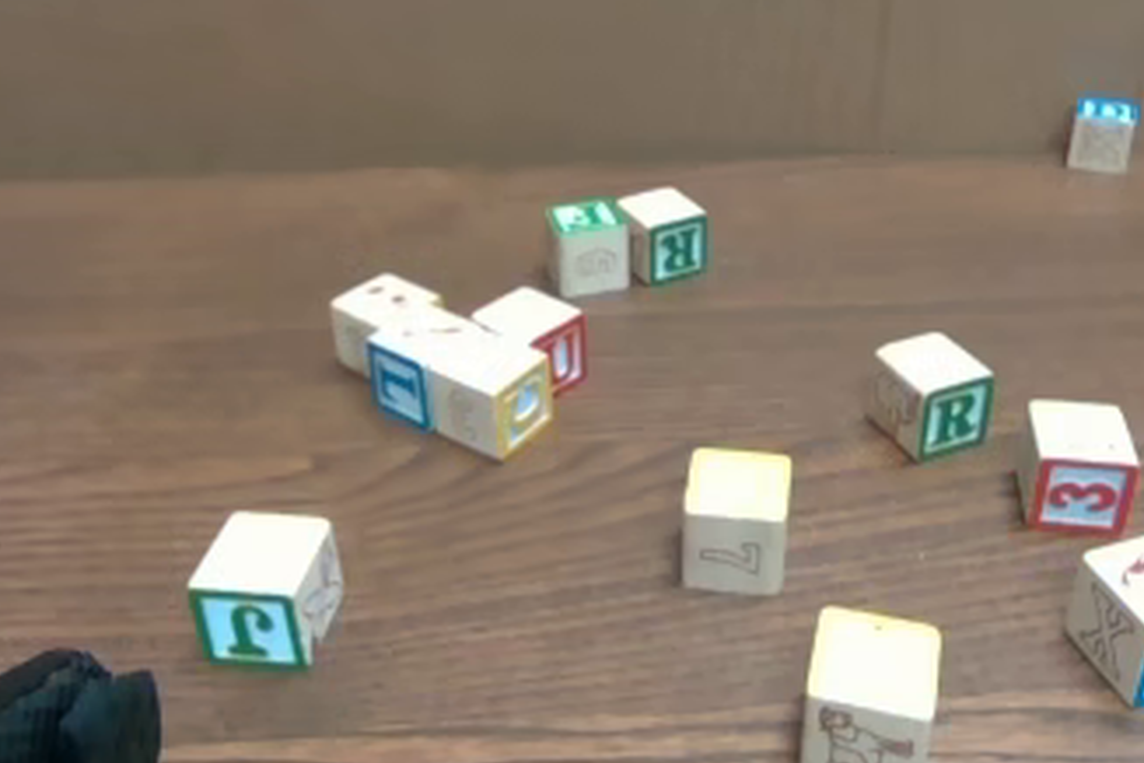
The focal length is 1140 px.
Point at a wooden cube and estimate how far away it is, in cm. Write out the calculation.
Position in the image: (271, 579)
Edge pixels: (190, 589), (341, 589)
Size in the image = 341 - 190 = 151 px
Physical size: about 4.1 cm
Distance from the camera = focal length * physical size / size in the image = 1140 * 4.1 / 151 = 31.0 cm
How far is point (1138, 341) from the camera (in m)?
0.463
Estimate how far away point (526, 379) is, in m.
0.391
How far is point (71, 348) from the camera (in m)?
0.457
